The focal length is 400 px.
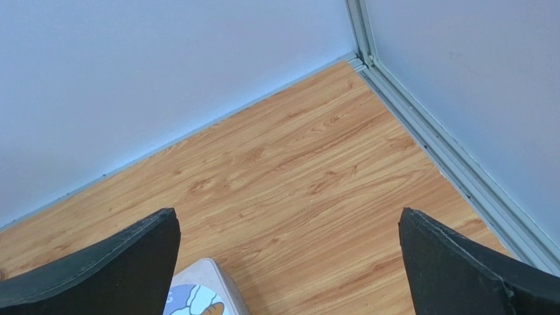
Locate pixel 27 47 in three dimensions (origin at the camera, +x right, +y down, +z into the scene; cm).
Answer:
(-41.8, -18.2, 67.5)

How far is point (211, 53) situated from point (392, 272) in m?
0.514

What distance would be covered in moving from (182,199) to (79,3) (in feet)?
1.190

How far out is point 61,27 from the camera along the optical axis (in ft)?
2.201

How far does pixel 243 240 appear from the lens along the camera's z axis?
615 millimetres

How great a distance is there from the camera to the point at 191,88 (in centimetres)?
80.2

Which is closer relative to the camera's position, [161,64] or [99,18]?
[99,18]

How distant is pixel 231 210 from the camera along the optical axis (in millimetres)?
666

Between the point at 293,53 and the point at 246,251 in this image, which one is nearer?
the point at 246,251

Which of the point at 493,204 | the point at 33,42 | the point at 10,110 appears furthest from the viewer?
the point at 10,110

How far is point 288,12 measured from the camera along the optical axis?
2.500ft

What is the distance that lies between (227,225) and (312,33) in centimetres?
41.5

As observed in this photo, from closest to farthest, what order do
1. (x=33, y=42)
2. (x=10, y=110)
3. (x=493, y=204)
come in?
(x=493, y=204) < (x=33, y=42) < (x=10, y=110)

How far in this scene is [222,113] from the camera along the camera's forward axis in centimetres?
84.8

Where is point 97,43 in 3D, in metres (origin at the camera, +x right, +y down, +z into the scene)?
(-0.315, -0.196, 0.702)

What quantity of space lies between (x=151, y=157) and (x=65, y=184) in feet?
0.658

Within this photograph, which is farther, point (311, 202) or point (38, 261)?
point (38, 261)

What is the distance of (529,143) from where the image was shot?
1.525 ft

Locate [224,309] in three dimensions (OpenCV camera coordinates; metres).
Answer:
(-0.068, 0.186, 0.481)

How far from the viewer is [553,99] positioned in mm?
392

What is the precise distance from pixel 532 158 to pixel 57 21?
0.728m

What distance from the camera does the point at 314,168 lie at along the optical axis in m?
0.661

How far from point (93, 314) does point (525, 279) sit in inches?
3.57
